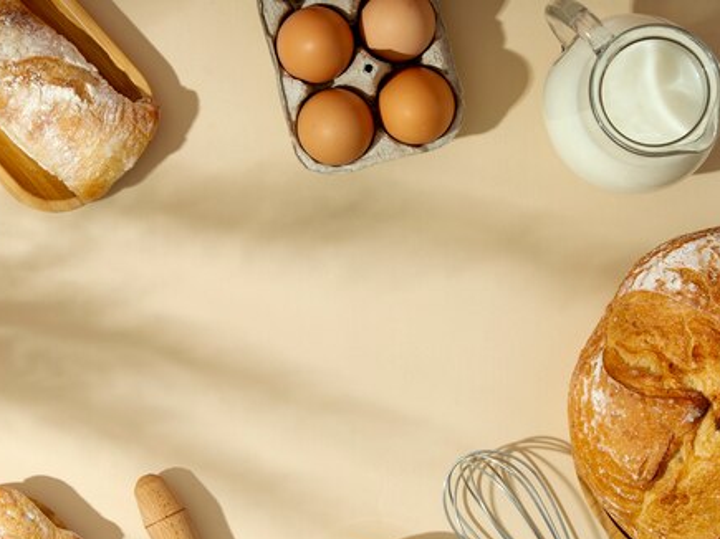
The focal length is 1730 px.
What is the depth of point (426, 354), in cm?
104.6
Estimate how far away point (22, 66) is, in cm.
100.2
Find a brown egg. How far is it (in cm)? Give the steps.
Pixel: (416, 106)
Endpoints: (388, 133), (444, 80)
Apparent span = √((444 - 388)² + (133 - 80)²) = 77 px
Actual span ≈ 4.4 cm
Distance = focal length · actual span / apparent span = 1730 · 4.4 / 77 = 98.9 cm
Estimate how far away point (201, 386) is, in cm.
104.6
